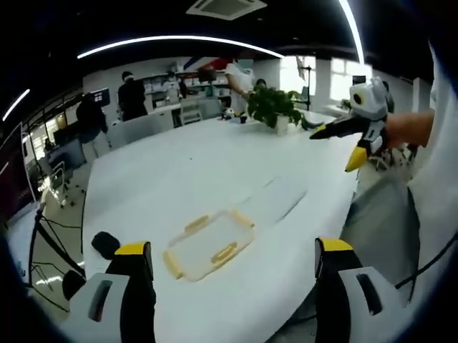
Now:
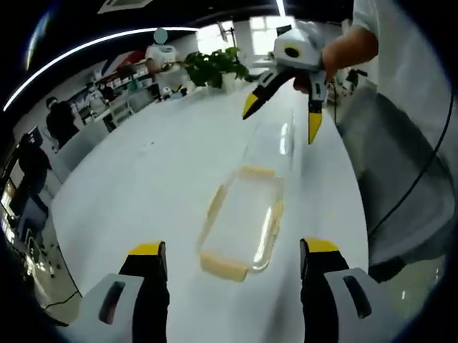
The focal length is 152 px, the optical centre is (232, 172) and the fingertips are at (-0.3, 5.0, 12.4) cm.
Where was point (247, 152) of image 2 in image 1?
[247, 201]
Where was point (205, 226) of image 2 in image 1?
[179, 236]
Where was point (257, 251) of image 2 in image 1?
[198, 268]
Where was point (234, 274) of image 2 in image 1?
[174, 272]
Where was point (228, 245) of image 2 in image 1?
[185, 254]
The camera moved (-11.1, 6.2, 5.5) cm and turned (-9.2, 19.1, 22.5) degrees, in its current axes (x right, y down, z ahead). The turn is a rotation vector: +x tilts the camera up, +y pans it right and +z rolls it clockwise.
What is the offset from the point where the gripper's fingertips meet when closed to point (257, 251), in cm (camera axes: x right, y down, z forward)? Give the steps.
Match in image 1: (198, 268)
Lens distortion: noticeable, but triangulation still works here
Corrected for the turn = (198, 268) rotated by (9.2, -19.1, -22.5) degrees = (183, 259)
Disparity in x = 183 - 257 = -74 px
Pixels from centre = 183 - 232 = -49 px
Depth = (focal length × move right - pixels from centre × move ahead) / disparity = (152 × (-11.1) - (-49) × 5.5) / (-74) = (-1687.2 - (-269.5)) / (-74) = -1417.7 / (-74) = 19.2 cm
Right of the camera ≈ 3.4 cm
Down from the camera ≈ 11.2 cm
Offset = (right, down, depth) - fingertips = (3.4, 11.2, 19.2) - (-0.3, 5.0, 12.4) = (3.7, 6.2, 6.8) cm
Would the fingertips close on that exact spot? no
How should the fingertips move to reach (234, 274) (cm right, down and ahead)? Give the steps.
Match in image 1: (174, 272)
Lens distortion: noticeable, but triangulation still works here
Corrected for the turn = (174, 272) rotated by (9.2, -19.1, -22.5) degrees = (161, 276)
Disparity in x = 161 - 234 = -73 px
Pixels from centre = 161 - 232 = -71 px
Depth = (focal length × move right - pixels from centre × move ahead) / disparity = (152 × (-11.1) - (-71) × 5.5) / (-73) = (-1687.2 - (-390.5)) / (-73) = -1296.7 / (-73) = 17.8 cm
Right of the camera ≈ 0.2 cm
Down from the camera ≈ 14.4 cm
Offset = (right, down, depth) - fingertips = (0.2, 14.4, 17.8) - (-0.3, 5.0, 12.4) = (0.5, 9.4, 5.4) cm
Would the fingertips close on that exact spot? no
